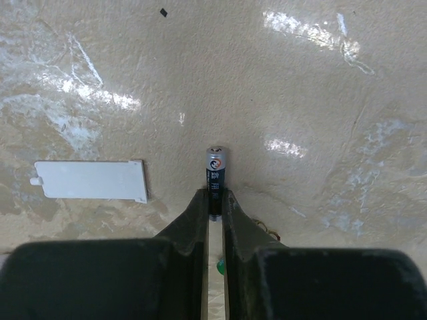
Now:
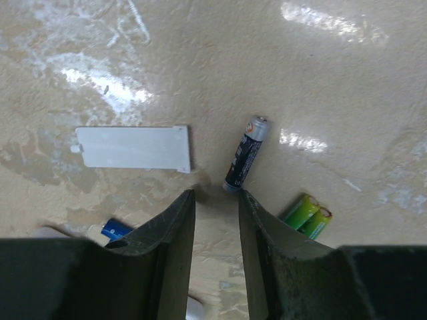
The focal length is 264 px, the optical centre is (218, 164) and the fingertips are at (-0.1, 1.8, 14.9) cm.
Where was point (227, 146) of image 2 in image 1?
[181, 178]
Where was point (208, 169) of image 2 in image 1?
[164, 198]
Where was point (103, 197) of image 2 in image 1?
[65, 225]
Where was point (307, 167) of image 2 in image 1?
[256, 196]
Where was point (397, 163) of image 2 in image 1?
[335, 192]
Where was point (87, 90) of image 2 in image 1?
[45, 128]
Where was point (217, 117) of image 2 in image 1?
[169, 152]
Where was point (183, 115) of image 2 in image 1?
[137, 151]
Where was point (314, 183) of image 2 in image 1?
[263, 210]
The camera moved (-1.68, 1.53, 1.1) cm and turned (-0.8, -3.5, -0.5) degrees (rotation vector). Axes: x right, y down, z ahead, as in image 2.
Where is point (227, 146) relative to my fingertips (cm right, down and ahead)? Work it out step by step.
Match in image 1: (181, 178)
Lens distortion: small
Without the rotation = (181, 178) rotated by (0.8, 3.5, 0.5) degrees = (197, 174)
Disparity in x = 197 - 227 = -30 px
Pixels from centre = 197 - 218 = -21 px
Depth = (focal length * move right - pixels from centre * move ahead) / disparity = (264 * (-1.68) - (-21) * 1.1) / (-30) = (-443.52 - (-23.1)) / (-30) = -420.42 / (-30) = 14.0 cm
Right of the camera = (x - centre x) * depth / focal length = (227 - 218) * 14.0 / 264 = 0.5 cm
Down from the camera = (y - centre y) * depth / focal length = (146 - 164) * 14.0 / 264 = -1.0 cm
From the fingertips = (right, down, depth) - fingertips = (0.5, -1.0, 14.0) - (-0.1, 1.8, 14.9) = (0.6, -2.8, -0.9) cm
If I closed now, would that point be between the fingertips? no
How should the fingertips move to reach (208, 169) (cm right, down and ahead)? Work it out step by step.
Match in image 1: (164, 198)
Lens distortion: small
Without the rotation = (164, 198) rotated by (0.8, 3.5, 0.5) degrees = (180, 194)
Disparity in x = 180 - 208 = -28 px
Pixels from centre = 180 - 218 = -38 px
Depth = (focal length * move right - pixels from centre * move ahead) / disparity = (264 * (-1.68) - (-38) * 1.1) / (-28) = (-443.52 - (-41.8)) / (-28) = -401.72 / (-28) = 14.3 cm
Right of the camera = (x - centre x) * depth / focal length = (208 - 218) * 14.3 / 264 = -0.5 cm
Down from the camera = (y - centre y) * depth / focal length = (169 - 164) * 14.3 / 264 = 0.3 cm
From the fingertips = (right, down, depth) - fingertips = (-0.5, 0.3, 14.3) - (-0.1, 1.8, 14.9) = (-0.4, -1.5, -0.6) cm
If I closed now, would that point be between the fingertips? maybe
